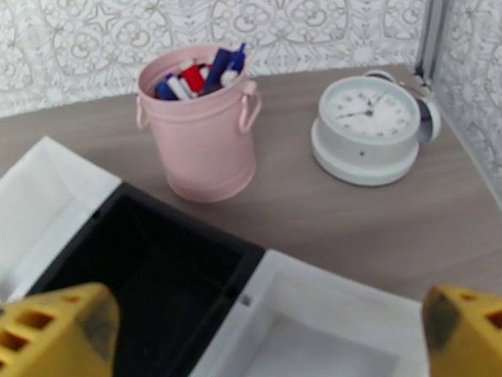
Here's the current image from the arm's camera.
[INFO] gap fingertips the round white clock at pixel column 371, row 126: 25.6cm
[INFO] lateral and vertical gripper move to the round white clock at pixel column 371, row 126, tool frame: right by 8.9cm; down by 5.4cm
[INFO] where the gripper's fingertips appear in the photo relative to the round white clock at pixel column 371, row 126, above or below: below
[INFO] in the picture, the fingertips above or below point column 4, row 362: above
